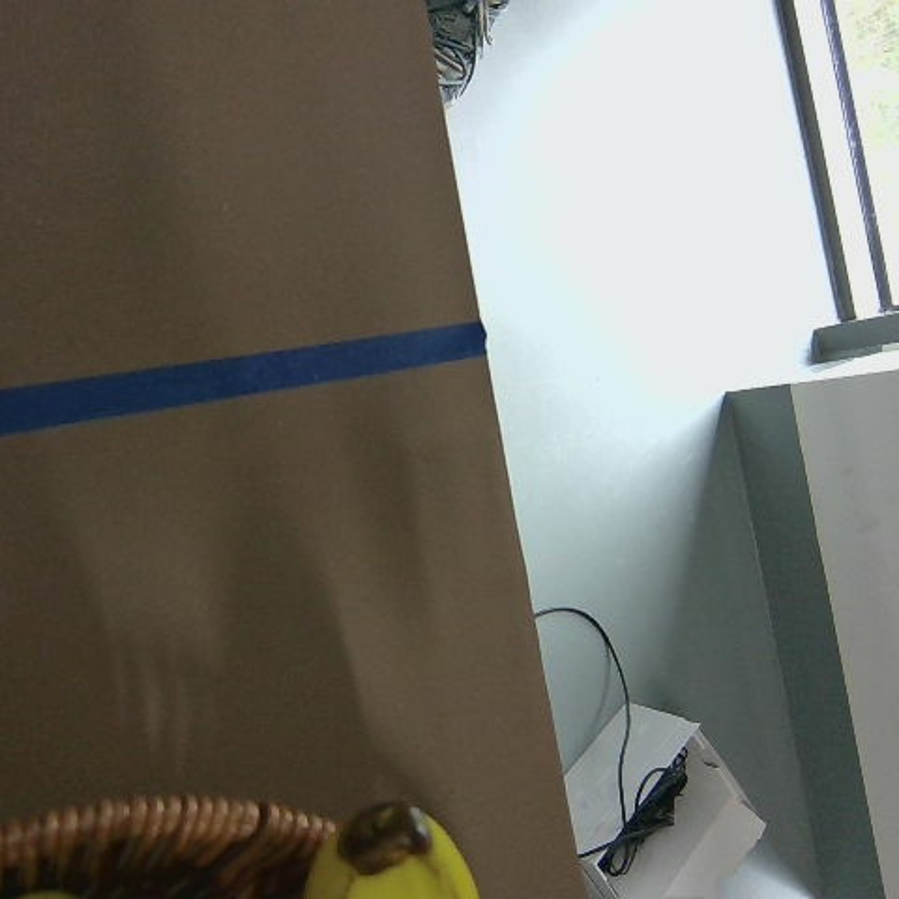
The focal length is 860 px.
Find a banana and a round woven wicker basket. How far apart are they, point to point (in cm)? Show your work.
Banana: pixel (394, 853), depth ≈ 15.3 cm
Round woven wicker basket: pixel (145, 847), depth ≈ 16.3 cm
Difference across the image ≈ 4.7 cm
Depth difference = 16.3 − 15.3 = 1.0 cm
Straight-line distance = √(difference across the image² + depth difference²) = √(4.7² + 1.0²) = 4.8 cm
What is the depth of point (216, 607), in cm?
21.3
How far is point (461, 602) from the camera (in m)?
0.24
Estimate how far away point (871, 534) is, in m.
1.16
